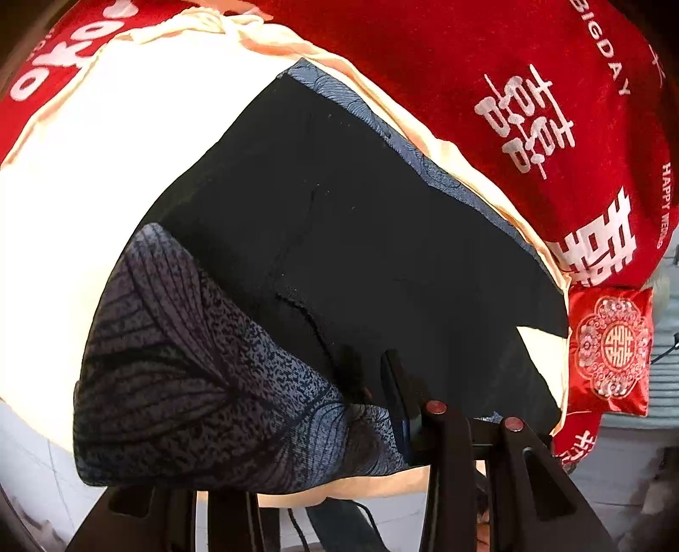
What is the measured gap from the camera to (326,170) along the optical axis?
179 millimetres

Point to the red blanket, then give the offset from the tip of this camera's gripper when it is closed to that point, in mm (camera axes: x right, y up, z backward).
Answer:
[509,106], offset (242, 297, -117)

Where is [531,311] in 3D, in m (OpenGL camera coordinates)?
(0.331, -0.038, -0.365)

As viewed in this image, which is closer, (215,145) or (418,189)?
(215,145)

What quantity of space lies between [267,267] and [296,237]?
0.090ft

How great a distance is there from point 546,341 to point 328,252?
0.51m

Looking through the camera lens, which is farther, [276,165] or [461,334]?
[461,334]

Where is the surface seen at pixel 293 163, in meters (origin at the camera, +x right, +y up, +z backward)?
(-0.032, 0.085, -0.161)

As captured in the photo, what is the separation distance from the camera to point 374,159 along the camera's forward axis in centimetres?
22.5

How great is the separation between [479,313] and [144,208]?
1.018 ft

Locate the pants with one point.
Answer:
(191, 361)

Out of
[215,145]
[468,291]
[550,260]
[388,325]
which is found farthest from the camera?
[550,260]

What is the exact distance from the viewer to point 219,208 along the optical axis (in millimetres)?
122

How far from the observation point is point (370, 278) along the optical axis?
180 mm

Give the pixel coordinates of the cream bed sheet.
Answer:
[85, 170]

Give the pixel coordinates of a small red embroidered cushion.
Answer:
(611, 348)

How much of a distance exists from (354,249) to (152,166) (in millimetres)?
155

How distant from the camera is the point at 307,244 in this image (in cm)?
15.4

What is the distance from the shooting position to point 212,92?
0.16 m

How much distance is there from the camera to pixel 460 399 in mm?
205

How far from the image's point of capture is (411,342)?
7.33 inches
